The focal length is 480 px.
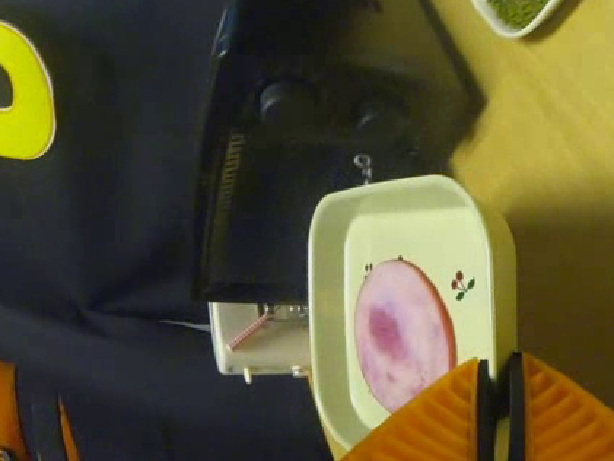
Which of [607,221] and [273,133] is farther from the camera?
[273,133]

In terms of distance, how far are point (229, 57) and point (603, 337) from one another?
27.6 cm

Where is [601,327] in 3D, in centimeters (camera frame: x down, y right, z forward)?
(6.4, 14.9, 20.7)

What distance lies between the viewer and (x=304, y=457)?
3.710 ft

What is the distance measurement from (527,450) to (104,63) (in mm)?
665

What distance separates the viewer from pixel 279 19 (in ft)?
0.922

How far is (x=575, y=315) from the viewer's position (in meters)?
0.226

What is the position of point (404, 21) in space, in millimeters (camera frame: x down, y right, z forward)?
(-185, 67, 326)

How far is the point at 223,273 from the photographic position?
1.572 feet

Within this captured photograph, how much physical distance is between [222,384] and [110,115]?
65.1cm

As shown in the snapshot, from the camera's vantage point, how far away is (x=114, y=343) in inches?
36.37

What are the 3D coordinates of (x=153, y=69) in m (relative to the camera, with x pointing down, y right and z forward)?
(-0.230, -0.229, 0.588)

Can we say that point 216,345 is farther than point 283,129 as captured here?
Yes

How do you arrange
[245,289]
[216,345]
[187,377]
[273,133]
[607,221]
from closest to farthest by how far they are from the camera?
1. [607,221]
2. [273,133]
3. [245,289]
4. [216,345]
5. [187,377]

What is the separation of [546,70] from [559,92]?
2.2cm

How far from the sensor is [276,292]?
522 mm

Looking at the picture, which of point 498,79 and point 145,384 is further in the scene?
point 145,384

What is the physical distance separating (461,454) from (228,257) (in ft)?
1.248

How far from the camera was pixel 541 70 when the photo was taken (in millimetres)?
247

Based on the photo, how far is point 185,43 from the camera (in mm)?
557

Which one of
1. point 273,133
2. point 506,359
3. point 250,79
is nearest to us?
point 506,359

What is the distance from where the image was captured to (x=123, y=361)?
0.943 meters

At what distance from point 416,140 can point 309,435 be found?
3.288 feet
